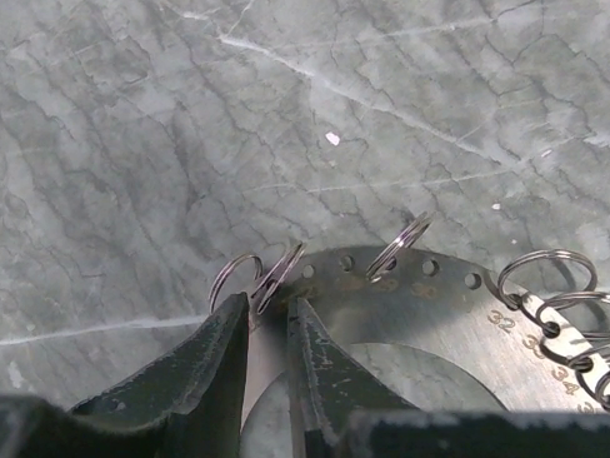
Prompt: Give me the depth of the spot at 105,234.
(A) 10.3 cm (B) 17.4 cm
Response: (B) 17.4 cm

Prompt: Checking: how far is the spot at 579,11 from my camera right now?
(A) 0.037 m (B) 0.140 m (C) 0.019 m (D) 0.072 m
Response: (B) 0.140 m

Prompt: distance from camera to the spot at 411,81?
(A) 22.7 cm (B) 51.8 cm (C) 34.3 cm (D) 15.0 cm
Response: (D) 15.0 cm

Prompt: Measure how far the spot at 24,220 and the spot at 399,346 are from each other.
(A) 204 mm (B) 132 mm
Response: (B) 132 mm

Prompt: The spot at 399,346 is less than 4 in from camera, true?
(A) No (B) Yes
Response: (A) No

